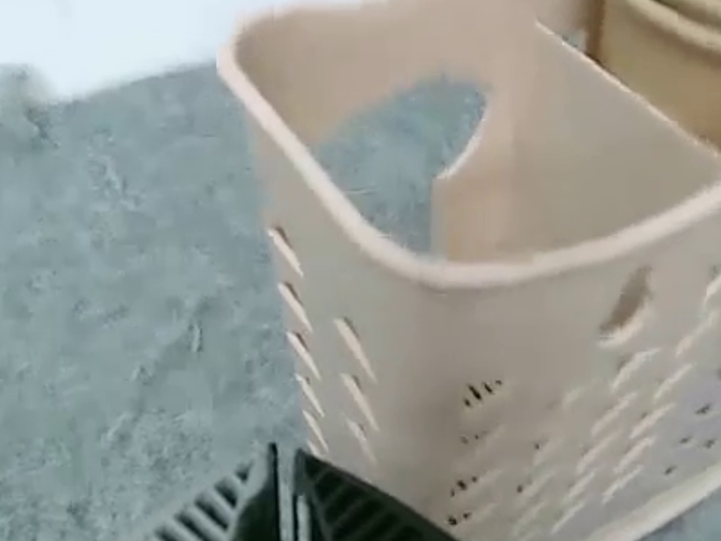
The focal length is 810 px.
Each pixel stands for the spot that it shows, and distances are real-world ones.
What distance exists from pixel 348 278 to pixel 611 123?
74 mm

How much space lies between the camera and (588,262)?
4.17 inches

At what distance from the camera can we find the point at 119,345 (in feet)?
0.938

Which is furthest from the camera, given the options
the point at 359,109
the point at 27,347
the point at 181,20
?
the point at 181,20

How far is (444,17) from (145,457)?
6.63 inches

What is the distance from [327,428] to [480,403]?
56 millimetres

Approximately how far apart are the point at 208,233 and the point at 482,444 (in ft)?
0.668

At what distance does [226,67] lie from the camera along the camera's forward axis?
12.5 centimetres

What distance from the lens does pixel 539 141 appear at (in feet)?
0.602

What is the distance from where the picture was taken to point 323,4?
140 millimetres

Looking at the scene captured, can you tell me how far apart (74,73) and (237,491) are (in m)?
0.330

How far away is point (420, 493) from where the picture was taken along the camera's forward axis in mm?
150

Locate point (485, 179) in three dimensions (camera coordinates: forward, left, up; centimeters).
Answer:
(19.5, -3.0, 2.1)

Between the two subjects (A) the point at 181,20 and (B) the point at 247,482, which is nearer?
(B) the point at 247,482

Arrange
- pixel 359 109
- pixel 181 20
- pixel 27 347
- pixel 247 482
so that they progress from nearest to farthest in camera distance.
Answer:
pixel 247 482 < pixel 359 109 < pixel 27 347 < pixel 181 20

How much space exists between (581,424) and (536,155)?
66 millimetres

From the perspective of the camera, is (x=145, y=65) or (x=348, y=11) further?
(x=145, y=65)

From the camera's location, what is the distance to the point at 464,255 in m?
0.212

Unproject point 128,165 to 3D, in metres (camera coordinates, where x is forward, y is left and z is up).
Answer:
(0.348, 0.098, 0.044)

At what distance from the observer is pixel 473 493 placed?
0.500 feet

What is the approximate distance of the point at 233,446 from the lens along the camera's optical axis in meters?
0.257

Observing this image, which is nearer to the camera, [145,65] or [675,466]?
[675,466]

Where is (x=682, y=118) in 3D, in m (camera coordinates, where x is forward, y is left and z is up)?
(0.151, -0.058, 0.028)
